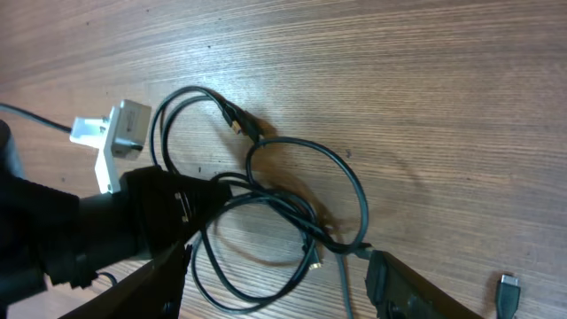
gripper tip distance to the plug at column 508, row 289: 0.256 meters
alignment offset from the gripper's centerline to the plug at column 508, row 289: right by 0.194 meters / down by 0.131 meters
